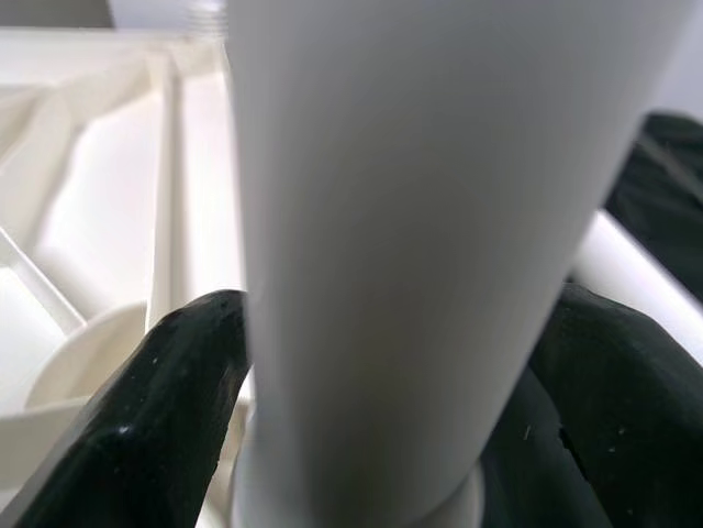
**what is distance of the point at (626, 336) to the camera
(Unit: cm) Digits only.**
6.7

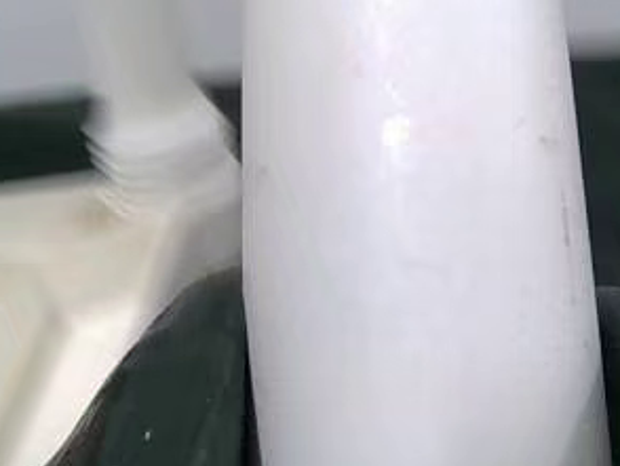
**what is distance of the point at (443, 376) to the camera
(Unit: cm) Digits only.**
6.8

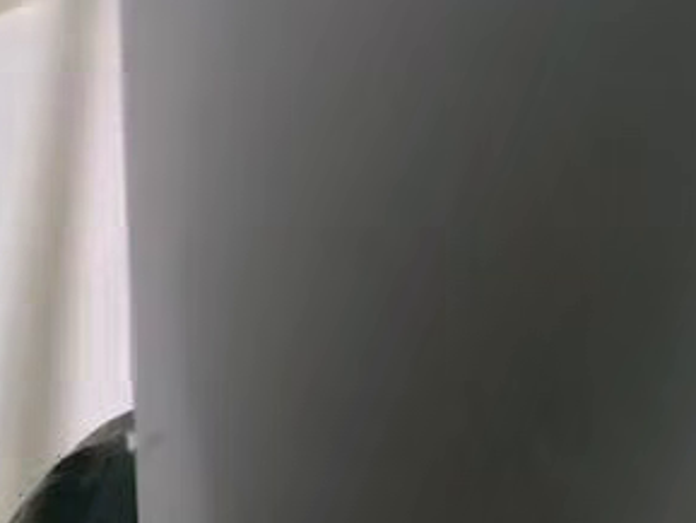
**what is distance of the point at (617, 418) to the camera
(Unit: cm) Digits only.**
5.7

